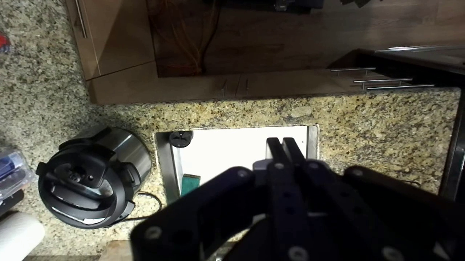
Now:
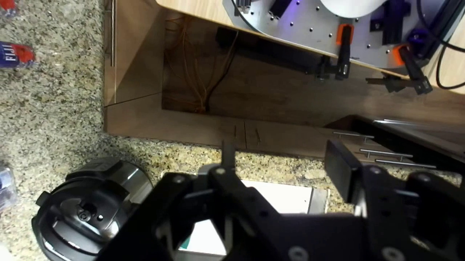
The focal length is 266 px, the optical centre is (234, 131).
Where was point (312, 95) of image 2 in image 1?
[309, 36]
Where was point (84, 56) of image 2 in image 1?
[52, 31]
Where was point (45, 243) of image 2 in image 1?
[51, 206]
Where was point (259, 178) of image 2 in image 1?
[246, 124]
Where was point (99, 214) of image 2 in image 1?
[89, 174]
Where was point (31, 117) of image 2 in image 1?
[23, 100]
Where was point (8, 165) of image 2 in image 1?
[17, 147]
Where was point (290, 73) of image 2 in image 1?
[282, 17]
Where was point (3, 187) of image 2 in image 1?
[17, 167]
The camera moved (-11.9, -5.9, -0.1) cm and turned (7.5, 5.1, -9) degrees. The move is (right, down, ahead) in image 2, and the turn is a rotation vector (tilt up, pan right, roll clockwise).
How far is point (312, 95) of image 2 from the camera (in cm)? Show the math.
Match in image 1: (309, 36)
Lens distortion: small
With the camera's turn undone = (309, 36) rotated by (-7.5, -5.1, 9) degrees = (292, 85)
Parallax in x = 292 - 312 = -20 px
Pixels from centre = 292 - 234 = 58 px
Depth = (focal length * move right - pixels from centre * move ahead) / parallax = (266 * (-11.9) - 58 * (-0.1)) / (-20) = (-3165.4 - (-5.8)) / (-20) = -3159.6 / (-20) = 158.0 cm
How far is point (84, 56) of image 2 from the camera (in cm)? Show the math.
Match in image 1: (52, 31)
Lens distortion: small
With the camera's turn undone = (52, 31) rotated by (-7.5, -5.1, 9) degrees = (41, 35)
Parallax in x = 41 - 84 = -43 px
Pixels from centre = 41 - 234 = -193 px
Depth = (focal length * move right - pixels from centre * move ahead) / parallax = (266 * (-11.9) - (-193) * (-0.1)) / (-43) = (-3165.4 - 19.3) / (-43) = -3184.7 / (-43) = 74.1 cm
